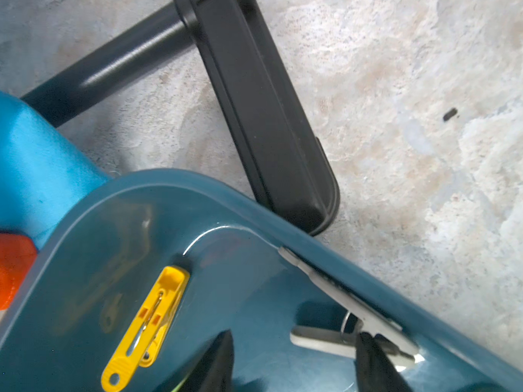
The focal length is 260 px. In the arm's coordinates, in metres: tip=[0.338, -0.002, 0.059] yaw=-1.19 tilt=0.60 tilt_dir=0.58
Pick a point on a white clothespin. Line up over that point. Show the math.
White clothespin: at (324, 342)
Going straight down, the gripper lands at: (311, 313)
Offset right in the picture ≈ 0.008 m
Offset up in the picture ≈ -0.009 m
Picture right, in the arm's axes = (cos(yaw), sin(yaw)) = (cos(-1.19), sin(-1.19)) = (0.372, -0.928)
Picture up, in the arm's axes = (-sin(yaw), cos(yaw)) = (0.928, 0.372)
Move = offset right × picture right + offset up × picture up = 0.008 × (0.372, -0.928) + (-0.009) × (0.928, 0.372) = (-0.005, -0.011) m
Target = tip + move = (0.338, -0.002) + (-0.005, -0.011) = (0.333, -0.013) m
Length of the move = √((-0.005)² + (-0.011)²) = 0.012 m
Lined up already (within 0.02 m)? 0.012 < 0.02, so yes
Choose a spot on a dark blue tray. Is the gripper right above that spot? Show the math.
Dark blue tray: at (225, 194)
Going straight down, the gripper lands at: (311, 313)
Offset right in the picture ≈ -0.021 m
Offset up in the picture ≈ 0.050 m
Picture right, in the arm's axes = (cos(yaw), sin(yaw)) = (cos(-1.19), sin(-1.19)) = (0.372, -0.928)
Picture up, in the arm's axes = (-sin(yaw), cos(yaw)) = (0.928, 0.372)
Move = offset right × picture right + offset up × picture up = -0.021 × (0.372, -0.928) + 0.050 × (0.928, 0.372) = (0.039, 0.038) m
Target = tip + move = (0.338, -0.002) + (0.039, 0.038) = (0.377, 0.036) m
Length of the move = √(0.039² + 0.038²) = 0.054 m
Lined up (within 0.02 m)? 0.054 ≥ 0.02, so no
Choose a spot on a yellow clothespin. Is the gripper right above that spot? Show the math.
Yellow clothespin: at (144, 329)
Going straight down, the gripper lands at: (311, 313)
Offset right in the picture ≈ -0.083 m
Offset up in the picture ≈ -0.006 m
Picture right, in the arm's axes = (cos(yaw), sin(yaw)) = (cos(-1.19), sin(-1.19)) = (0.372, -0.928)
Picture up, in the arm's axes = (-sin(yaw), cos(yaw)) = (0.928, 0.372)
Move = offset right × picture right + offset up × picture up = -0.083 × (0.372, -0.928) + (-0.006) × (0.928, 0.372) = (-0.036, 0.075) m
Target = tip + move = (0.338, -0.002) + (-0.036, 0.075) = (0.302, 0.073) m
Length of the move = √((-0.036)² + 0.075²) = 0.083 m
Lined up (within 0.02 m)? 0.083 ≥ 0.02, so no
